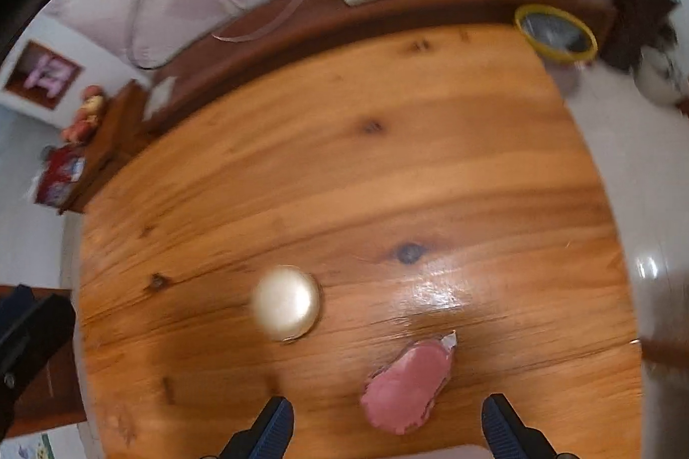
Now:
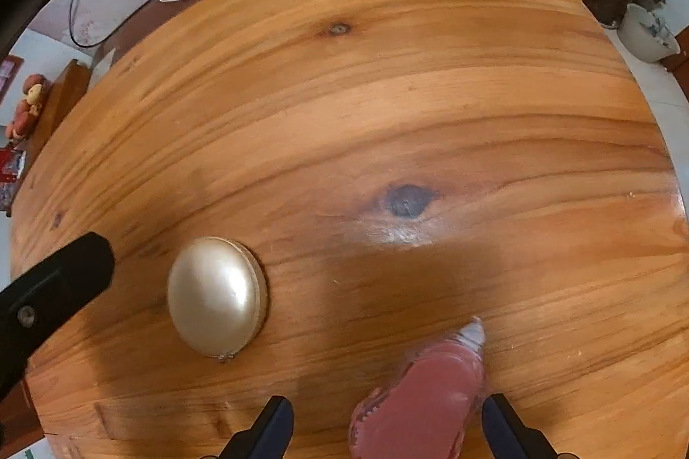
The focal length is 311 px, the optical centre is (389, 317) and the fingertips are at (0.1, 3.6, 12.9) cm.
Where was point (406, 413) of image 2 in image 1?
[397, 380]
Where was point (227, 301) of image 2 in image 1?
[296, 306]
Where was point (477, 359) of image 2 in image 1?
[449, 353]
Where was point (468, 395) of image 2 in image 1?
[439, 376]
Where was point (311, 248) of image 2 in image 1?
[349, 278]
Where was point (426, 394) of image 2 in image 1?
[410, 373]
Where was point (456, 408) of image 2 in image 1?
[429, 383]
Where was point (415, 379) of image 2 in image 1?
[404, 363]
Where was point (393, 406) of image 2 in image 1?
[389, 379]
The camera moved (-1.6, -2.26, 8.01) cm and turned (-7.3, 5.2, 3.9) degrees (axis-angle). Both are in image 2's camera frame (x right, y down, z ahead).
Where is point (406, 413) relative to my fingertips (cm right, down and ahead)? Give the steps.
In image 1: (397, 380)
Lens distortion: small
With the camera's turn undone = (397, 380) rotated by (7.3, -5.2, -3.9) degrees = (372, 340)
Disparity in y = 340 − 413 = -73 px
Pixels from centre = 340 − 317 = 23 px
Depth = (focal length × move down − pixels from centre × move ahead) ÷ disparity = (311 × (-2.26) − 23 × 8.01) ÷ (-73) = (-702.86 − 184.23) ÷ (-73) = -887.09 ÷ (-73) = 12.2 cm
Right of the camera = (x − centre x) × depth ÷ focal length = (406 − 389) × 12.2 ÷ 311 = 0.7 cm
Down from the camera = (y − centre y) × depth ÷ focal length = (413 − 317) × 12.2 ÷ 311 = 3.8 cm
From the fingertips = (right, down, depth) − fingertips = (0.7, 3.8, 12.2) − (0.1, 3.6, 12.9) = (0.6, 0.2, -0.7) cm
Between the fingers? yes
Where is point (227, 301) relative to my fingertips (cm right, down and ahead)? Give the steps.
In image 1: (296, 306)
Lens distortion: too large to triangulate
Depth by eye ≈ 11.5 cm
Right of the camera ≈ -6.6 cm
Down from the camera ≈ -0.7 cm
From the fingertips = (right, down, depth) − fingertips = (-6.6, -0.7, 11.5) − (0.1, 3.6, 12.9) = (-6.7, -4.3, -1.4) cm
Between the fingers? no
